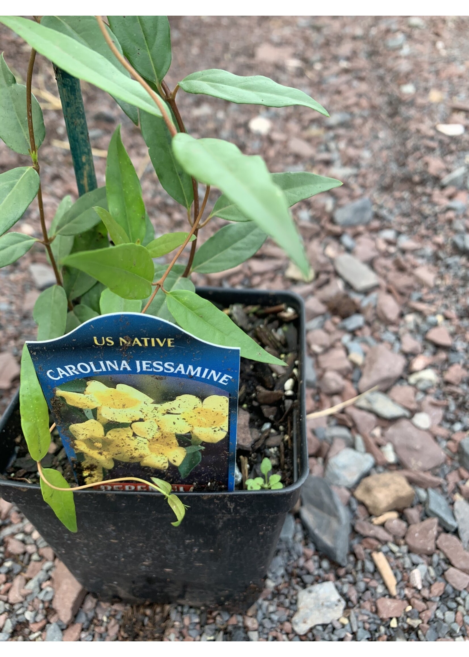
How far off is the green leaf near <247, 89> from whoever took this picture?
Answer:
The green leaf near <247, 89> sits about 25.1 cm away.
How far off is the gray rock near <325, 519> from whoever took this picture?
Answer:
The gray rock near <325, 519> sits about 37.0 cm away.
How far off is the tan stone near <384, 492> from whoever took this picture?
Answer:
The tan stone near <384, 492> sits about 38.1 cm away.
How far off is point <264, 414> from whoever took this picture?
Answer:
Point <264, 414> sits about 32.9 cm away.
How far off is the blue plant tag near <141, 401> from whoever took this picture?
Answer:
The blue plant tag near <141, 401> sits about 26.3 cm away.
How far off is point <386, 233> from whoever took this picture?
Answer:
Point <386, 233> sits about 51.8 cm away.
